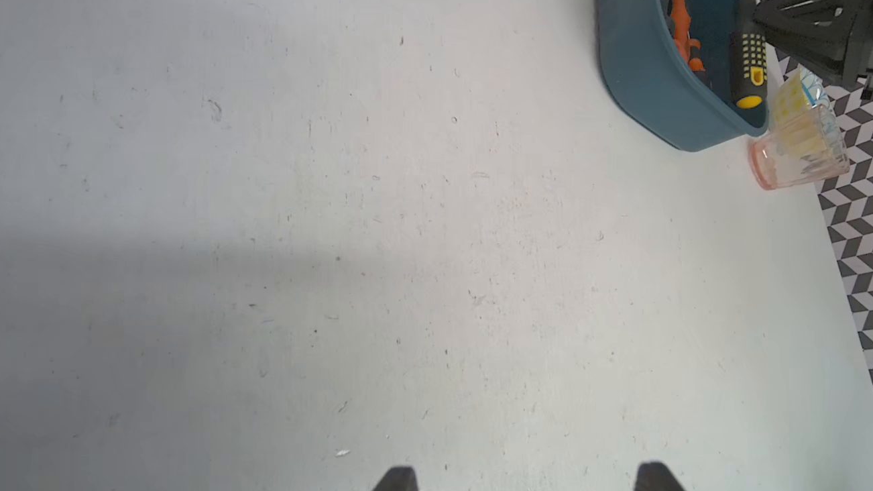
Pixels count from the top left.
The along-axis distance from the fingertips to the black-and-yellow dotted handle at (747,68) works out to 0.335 metres.
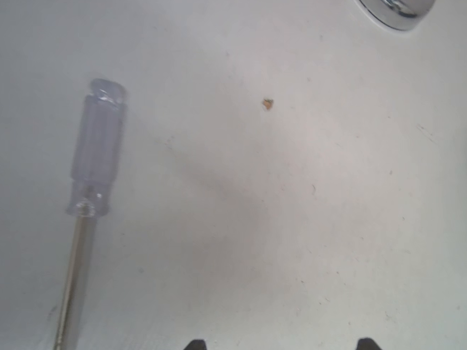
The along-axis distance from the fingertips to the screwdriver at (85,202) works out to 0.065 metres.
